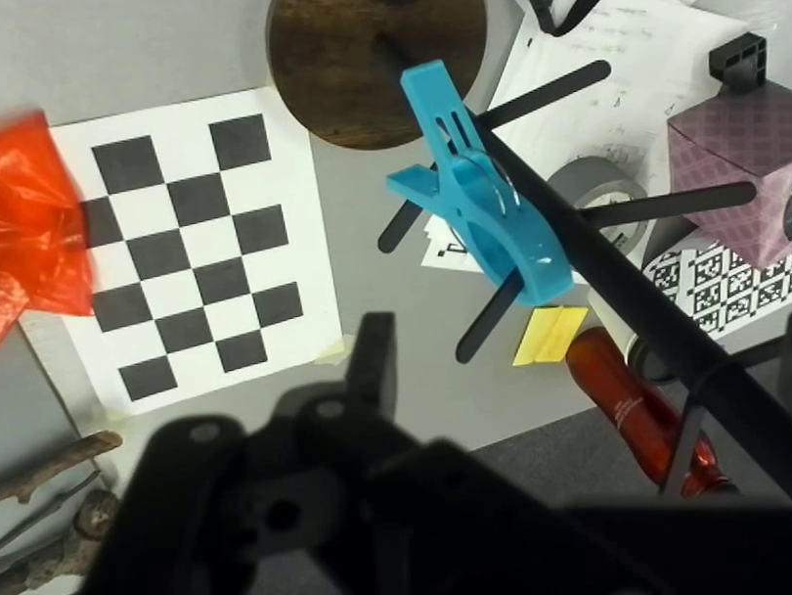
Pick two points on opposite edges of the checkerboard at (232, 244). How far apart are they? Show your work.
True size ≈ 17.8 cm
Endpoints: (94, 270), (323, 228)
Size in the image = √((323 - 94)² + (270 - 228)²) = 233 px
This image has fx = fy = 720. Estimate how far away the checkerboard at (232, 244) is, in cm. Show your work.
Depth = focal length × true size / size in the image = 720 × 17.8 / 233 = 55.0 cm
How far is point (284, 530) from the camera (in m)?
0.116
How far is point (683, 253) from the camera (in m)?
0.810
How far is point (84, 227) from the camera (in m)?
0.525
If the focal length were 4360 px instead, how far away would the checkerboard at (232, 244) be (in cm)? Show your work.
Depth = focal length × true size / size in the image = 4360 × 17.8 / 233 = 333.1 cm
